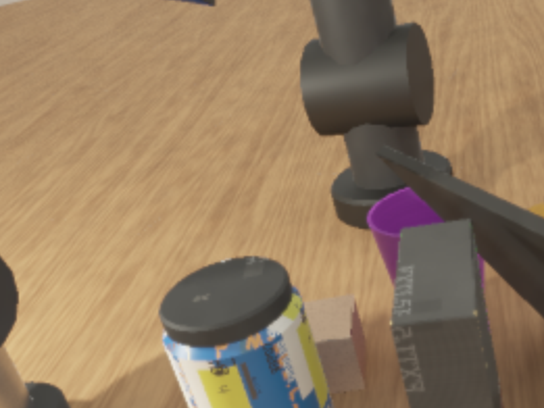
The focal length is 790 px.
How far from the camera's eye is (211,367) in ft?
1.455

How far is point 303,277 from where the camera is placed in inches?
30.05

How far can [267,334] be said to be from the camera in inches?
17.52

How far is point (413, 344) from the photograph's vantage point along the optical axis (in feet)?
1.078

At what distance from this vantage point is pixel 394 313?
33.4 centimetres

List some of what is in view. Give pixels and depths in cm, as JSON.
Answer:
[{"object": "jar", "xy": [253, 381], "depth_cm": 44.7}]

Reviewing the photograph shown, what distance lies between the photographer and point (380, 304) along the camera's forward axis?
68.2 cm

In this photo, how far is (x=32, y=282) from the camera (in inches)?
36.61

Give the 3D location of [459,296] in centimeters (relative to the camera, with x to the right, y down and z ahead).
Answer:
(8.1, 4.0, 33.2)

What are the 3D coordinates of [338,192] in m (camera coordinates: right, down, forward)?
(0.072, -0.011, 0.838)

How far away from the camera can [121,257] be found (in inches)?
36.45
